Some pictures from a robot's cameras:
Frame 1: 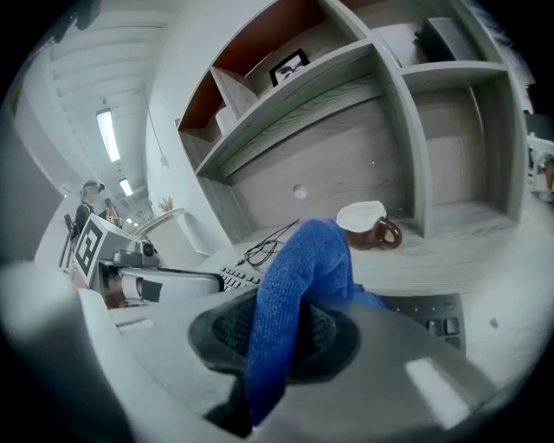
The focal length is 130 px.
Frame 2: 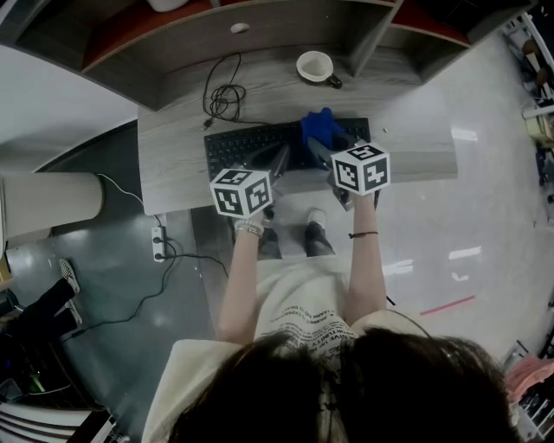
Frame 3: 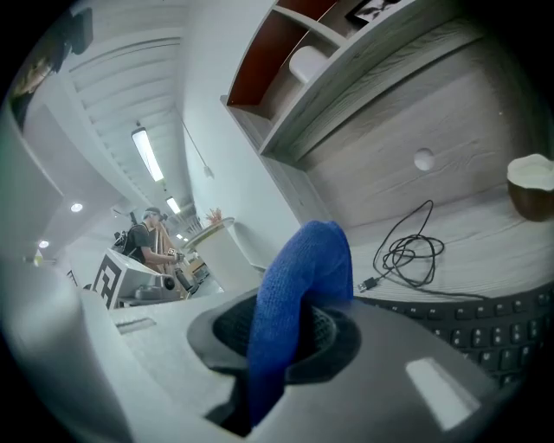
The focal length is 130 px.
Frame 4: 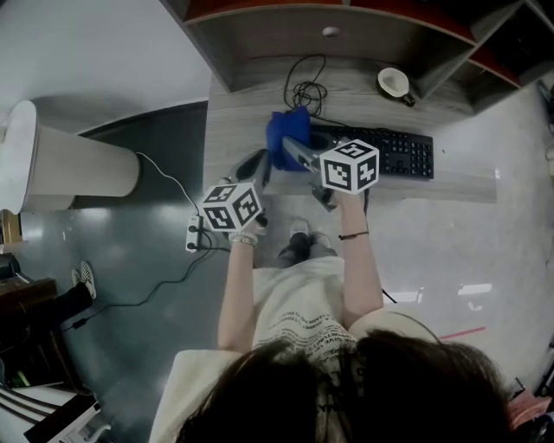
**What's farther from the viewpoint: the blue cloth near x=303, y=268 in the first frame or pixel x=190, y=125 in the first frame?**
Pixel x=190, y=125 in the first frame

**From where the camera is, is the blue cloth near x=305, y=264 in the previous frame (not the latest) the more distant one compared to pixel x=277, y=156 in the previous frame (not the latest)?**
No

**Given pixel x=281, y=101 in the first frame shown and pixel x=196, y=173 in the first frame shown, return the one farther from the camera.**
Pixel x=196, y=173 in the first frame shown

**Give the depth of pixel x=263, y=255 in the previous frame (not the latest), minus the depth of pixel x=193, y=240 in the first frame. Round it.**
-38 cm

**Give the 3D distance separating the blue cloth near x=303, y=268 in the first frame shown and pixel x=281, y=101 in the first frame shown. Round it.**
~32 cm

